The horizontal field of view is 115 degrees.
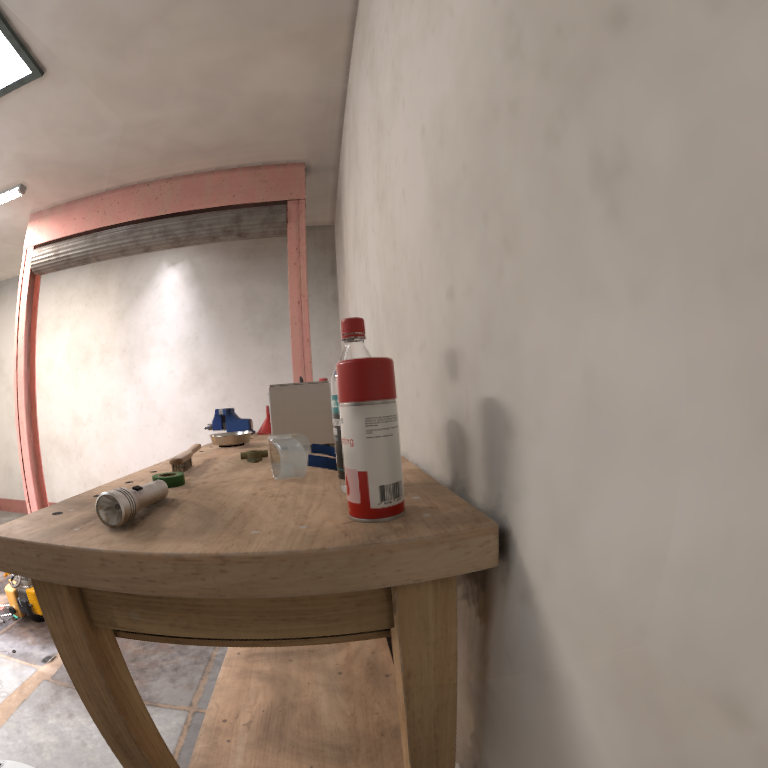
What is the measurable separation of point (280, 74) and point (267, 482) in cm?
187.8

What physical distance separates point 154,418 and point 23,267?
5.748ft

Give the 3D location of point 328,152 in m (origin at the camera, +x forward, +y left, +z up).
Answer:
(2.168, 0.361, 1.504)

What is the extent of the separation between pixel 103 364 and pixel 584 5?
3924 millimetres

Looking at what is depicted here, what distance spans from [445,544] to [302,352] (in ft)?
6.492

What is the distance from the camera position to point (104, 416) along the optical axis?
291.4 centimetres

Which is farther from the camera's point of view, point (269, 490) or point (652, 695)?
point (269, 490)

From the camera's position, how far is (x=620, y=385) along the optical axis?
0.198 meters

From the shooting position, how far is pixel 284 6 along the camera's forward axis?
981mm

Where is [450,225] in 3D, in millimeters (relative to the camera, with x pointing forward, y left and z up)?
(456, -85, 202)

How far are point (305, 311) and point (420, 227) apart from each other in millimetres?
1722

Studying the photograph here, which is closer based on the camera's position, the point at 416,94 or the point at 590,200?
the point at 590,200

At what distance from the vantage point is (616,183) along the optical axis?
0.173m

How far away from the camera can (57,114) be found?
3.717ft

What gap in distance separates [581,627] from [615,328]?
21.9 centimetres

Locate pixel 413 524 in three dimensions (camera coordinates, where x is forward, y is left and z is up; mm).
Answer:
(375, -30, -144)

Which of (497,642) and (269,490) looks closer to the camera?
(497,642)

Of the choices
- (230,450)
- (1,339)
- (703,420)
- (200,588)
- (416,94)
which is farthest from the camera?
(1,339)

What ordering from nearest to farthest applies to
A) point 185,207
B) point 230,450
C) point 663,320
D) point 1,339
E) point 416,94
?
point 663,320 → point 416,94 → point 230,450 → point 185,207 → point 1,339

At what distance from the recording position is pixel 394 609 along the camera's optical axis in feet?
1.242

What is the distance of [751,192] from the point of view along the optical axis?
91 millimetres

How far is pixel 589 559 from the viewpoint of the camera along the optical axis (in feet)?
0.737

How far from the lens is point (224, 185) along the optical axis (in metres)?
2.153
